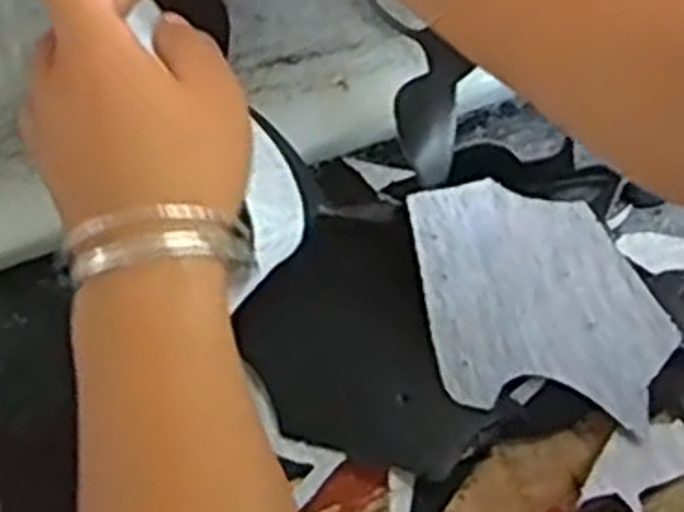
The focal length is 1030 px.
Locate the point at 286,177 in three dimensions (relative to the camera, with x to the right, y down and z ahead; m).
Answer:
(-0.024, -0.035, 0.458)

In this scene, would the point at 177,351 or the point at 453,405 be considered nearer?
the point at 177,351

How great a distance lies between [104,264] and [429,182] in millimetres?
169

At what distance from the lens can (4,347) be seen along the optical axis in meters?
0.495

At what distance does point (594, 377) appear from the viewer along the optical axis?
453 millimetres

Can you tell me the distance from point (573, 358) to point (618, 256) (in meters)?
0.051

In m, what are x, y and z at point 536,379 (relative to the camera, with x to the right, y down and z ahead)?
(0.087, 0.055, 0.455)

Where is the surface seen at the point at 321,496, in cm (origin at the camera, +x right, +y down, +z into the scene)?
(-0.8, 10.4, 45.7)

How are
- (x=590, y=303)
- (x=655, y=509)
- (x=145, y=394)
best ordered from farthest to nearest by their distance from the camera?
(x=590, y=303) > (x=655, y=509) > (x=145, y=394)

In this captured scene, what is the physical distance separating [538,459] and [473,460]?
0.030m

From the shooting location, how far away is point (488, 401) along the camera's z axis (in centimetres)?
45.1

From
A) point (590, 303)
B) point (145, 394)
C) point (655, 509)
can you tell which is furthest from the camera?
point (590, 303)

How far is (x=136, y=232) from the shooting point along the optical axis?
36.0cm

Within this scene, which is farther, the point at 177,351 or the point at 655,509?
the point at 655,509

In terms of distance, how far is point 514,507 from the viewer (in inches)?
17.98

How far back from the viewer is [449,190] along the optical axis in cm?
47.6

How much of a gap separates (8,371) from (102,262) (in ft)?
0.511

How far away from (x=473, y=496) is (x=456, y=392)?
0.047 m

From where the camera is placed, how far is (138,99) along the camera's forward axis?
36.2 centimetres

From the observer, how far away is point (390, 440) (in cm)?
45.3

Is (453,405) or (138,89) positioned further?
(453,405)

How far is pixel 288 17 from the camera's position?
48.2 cm
